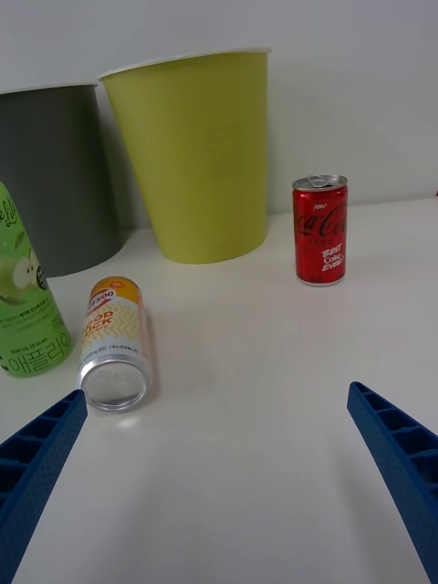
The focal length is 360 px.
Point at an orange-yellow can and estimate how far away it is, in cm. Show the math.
Location: (116, 358)
Opposite edges: (82, 343), (148, 343)
Span in the image = 148 - 82 = 66 px
Actual span ≈ 4.9 cm
Distance from the camera = focal length * actual span / span in the image = 360 * 4.9 / 66 = 26.7 cm
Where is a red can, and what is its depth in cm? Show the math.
Location: (319, 212)
Opposite edges: (320, 175), (320, 285)
Span in the image = 285 - 175 = 110 px
Actual span ≈ 11.1 cm
Distance from the camera = focal length * actual span / span in the image = 360 * 11.1 / 110 = 36.3 cm
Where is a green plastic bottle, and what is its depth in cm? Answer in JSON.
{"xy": [32, 331], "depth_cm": 29.9}
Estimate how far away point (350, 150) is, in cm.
55.2
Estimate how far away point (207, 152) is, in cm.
39.9
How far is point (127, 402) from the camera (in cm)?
25.9
